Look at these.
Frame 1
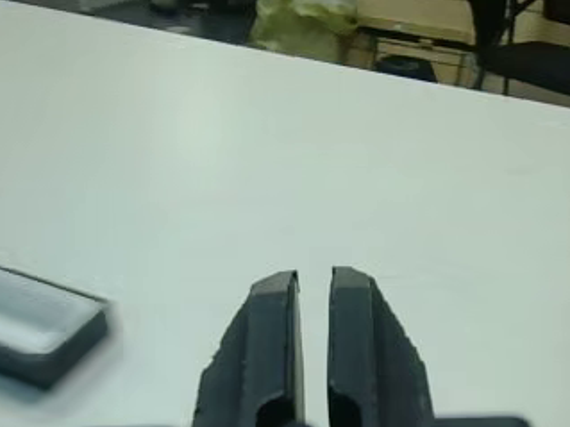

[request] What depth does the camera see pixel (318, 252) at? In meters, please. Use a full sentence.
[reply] From where the picture was taken, pixel (318, 252) is about 0.348 m away.
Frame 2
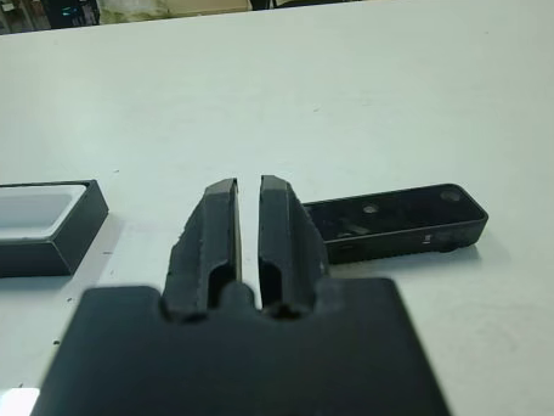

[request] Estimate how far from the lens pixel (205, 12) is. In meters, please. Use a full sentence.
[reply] Pixel (205, 12) has a depth from the camera of 2.500 m.
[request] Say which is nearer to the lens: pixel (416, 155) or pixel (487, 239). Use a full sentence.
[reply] Comparing pixel (416, 155) and pixel (487, 239), the smaller distance from the camera belongs to pixel (487, 239).
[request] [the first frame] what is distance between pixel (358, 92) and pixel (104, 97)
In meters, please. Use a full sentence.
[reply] A string stretched from pixel (358, 92) to pixel (104, 97) would measure 0.274 m.
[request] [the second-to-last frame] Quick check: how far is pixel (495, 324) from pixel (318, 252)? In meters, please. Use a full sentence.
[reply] The estimated distance from pixel (318, 252) to pixel (495, 324) is 0.119 m.
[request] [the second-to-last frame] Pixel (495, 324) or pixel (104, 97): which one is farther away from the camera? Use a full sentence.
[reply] Between pixel (495, 324) and pixel (104, 97), the more distant from the lens is pixel (104, 97).
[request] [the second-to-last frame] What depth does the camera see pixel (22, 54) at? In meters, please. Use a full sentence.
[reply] Seen from the camera, pixel (22, 54) lies at a depth of 0.691 m.
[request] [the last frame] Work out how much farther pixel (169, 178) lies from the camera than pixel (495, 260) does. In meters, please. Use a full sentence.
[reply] Pixel (169, 178) is more remote from the camera than pixel (495, 260) by 0.064 m.
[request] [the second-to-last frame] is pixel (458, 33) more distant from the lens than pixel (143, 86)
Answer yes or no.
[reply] yes
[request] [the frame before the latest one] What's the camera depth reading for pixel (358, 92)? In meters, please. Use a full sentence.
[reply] In camera coordinates, pixel (358, 92) has a depth of 0.636 m.
